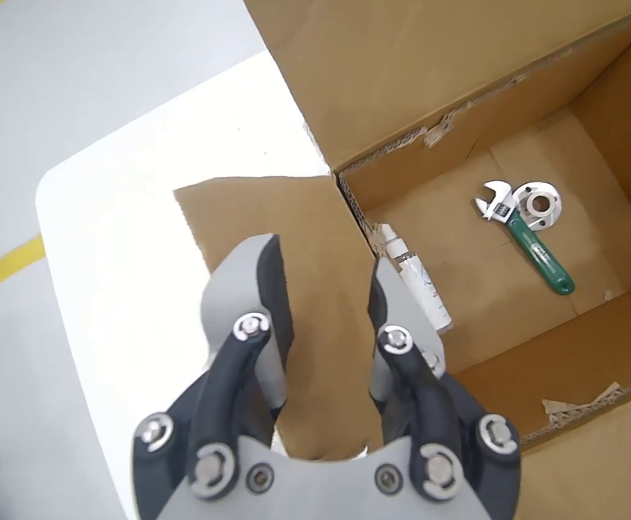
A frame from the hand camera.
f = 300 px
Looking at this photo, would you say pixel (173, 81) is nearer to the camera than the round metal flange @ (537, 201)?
No
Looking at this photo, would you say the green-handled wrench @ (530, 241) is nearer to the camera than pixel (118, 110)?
Yes
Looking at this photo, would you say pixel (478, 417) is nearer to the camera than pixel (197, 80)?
Yes
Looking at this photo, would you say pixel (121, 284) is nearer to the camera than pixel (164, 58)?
Yes
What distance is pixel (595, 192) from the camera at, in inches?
Around 12.8 in
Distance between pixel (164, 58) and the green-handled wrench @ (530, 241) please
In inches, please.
Around 56.2 in
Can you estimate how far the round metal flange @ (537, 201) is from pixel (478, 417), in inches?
Around 14.0 in
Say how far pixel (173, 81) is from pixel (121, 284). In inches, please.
Around 41.6 in
